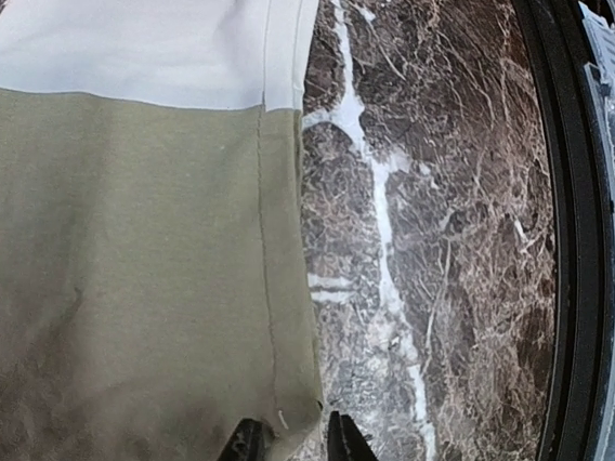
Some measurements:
Q1. Find which of the spot at pixel <11, 430> and the spot at pixel <499, 396> lies farther from the camera.
A1. The spot at pixel <499, 396>

Q2. Find which of the spot at pixel <59, 172> and the spot at pixel <538, 211> lies farther from the camera.
A2. The spot at pixel <538, 211>

Q3. Is the camera more than 0.07 metres away from the spot at pixel <128, 89>? True or false?
A3. True

Q4. From this vantage point, how far off is the spot at pixel <251, 122>? (Unit: m)
A4. 0.130 metres

Q5. The spot at pixel <338, 233>: more than 0.2 metres from the lens or not? True or false?
A5. False

Q6. How far would I have to move to get from the spot at pixel <11, 430> to the spot at pixel <538, 211> in a straight line? (Unit: m)
A6. 0.250 metres

Q7. Give the 3D distance separating the spot at pixel <499, 396> and the spot at pixel <128, 89>. (Unit: m)
A7. 0.202 metres

